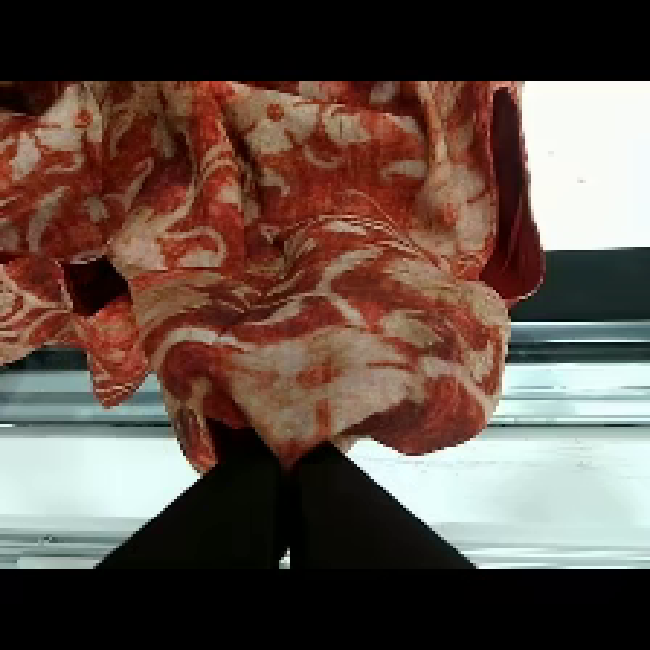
Is the spot at (129, 494) less than 30 cm away from where the picture was taken? Reply YES or NO.
NO
The spot at (645, 433) and the spot at (79, 471): how much farther off is the second one? Tell me briefly.
7.0 cm.
What's the range from the camera to the spot at (570, 355)? Tell me briefly.
37.7 cm or so.
How far into the scene is the spot at (387, 459), counting from the camera? Tell me briefly.
About 41.4 cm from the camera.
